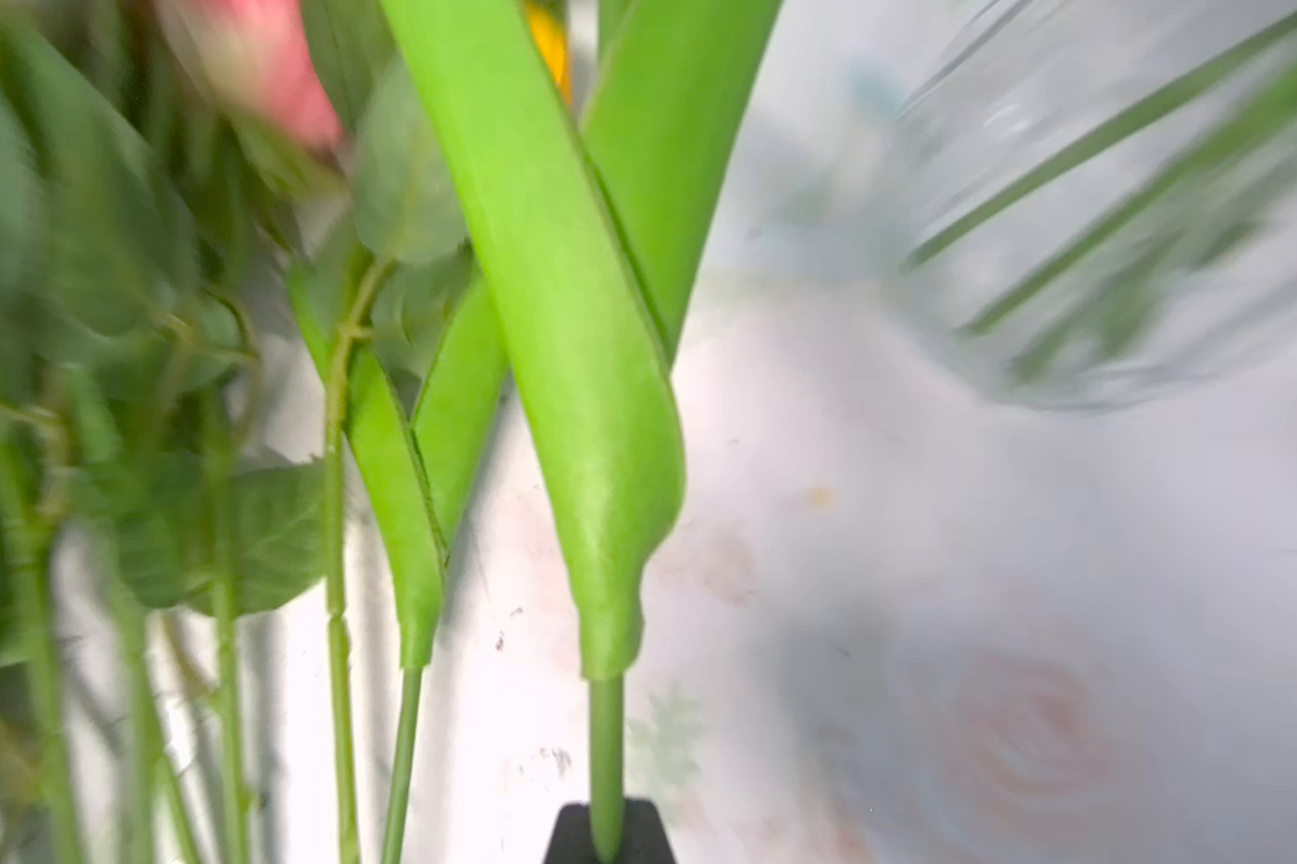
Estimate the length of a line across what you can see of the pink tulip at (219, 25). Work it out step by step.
True size ≈ 3.0 cm
Opposite edges: (166, 35), (299, 12)
Size in the image = √((299 − 166)² + (35 − 12)²) = 135 px
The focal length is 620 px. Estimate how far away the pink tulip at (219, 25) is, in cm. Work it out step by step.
Depth = focal length × true size ÷ size in the image = 620 × 3.0 ÷ 135 = 13.8 cm
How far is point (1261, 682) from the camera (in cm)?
19.8
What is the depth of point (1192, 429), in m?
0.212
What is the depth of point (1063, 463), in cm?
20.5
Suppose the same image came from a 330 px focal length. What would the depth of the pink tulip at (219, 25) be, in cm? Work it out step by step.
Depth = focal length × true size ÷ size in the image = 330 × 3.0 ÷ 135 = 7.3 cm
